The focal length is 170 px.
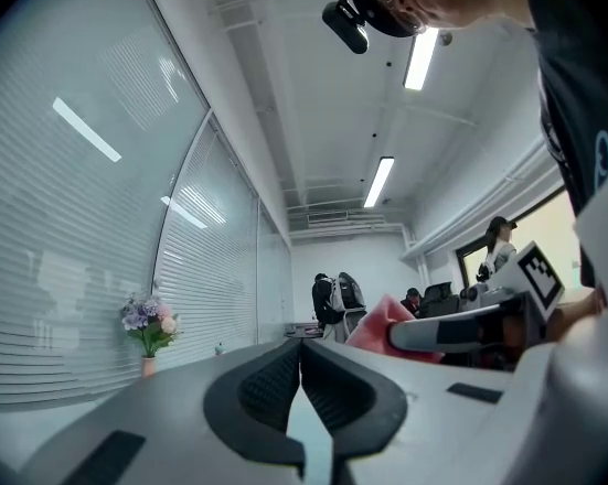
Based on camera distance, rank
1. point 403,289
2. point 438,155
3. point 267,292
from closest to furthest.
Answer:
point 267,292
point 438,155
point 403,289

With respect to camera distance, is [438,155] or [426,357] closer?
[426,357]

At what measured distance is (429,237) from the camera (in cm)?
262.8

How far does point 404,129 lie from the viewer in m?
2.05

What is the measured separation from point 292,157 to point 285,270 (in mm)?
1988

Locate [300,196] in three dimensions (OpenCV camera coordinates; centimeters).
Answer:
(-6.9, -98.6, 352.2)

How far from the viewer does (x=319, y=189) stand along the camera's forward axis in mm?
3443

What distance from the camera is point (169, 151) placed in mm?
609

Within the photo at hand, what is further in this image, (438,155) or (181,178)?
(438,155)

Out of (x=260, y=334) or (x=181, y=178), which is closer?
(x=181, y=178)

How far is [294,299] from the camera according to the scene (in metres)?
3.45

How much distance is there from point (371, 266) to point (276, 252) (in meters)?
2.32

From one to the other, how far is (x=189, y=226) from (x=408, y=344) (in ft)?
3.11

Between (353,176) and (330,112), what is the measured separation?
1.36 meters

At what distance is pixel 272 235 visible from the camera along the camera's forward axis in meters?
2.40

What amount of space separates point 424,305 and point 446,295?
26.7 cm

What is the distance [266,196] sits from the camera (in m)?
2.26

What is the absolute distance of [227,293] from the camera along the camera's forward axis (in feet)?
3.39

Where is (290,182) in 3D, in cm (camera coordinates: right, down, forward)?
(-26.6, -123.9, 332.8)

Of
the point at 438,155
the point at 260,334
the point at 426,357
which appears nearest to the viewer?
the point at 426,357

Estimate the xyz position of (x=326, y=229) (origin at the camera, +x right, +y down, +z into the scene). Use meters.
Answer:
(0.504, -0.294, 3.786)

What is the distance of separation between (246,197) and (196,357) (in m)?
1.41

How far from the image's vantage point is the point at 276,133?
7.803 feet
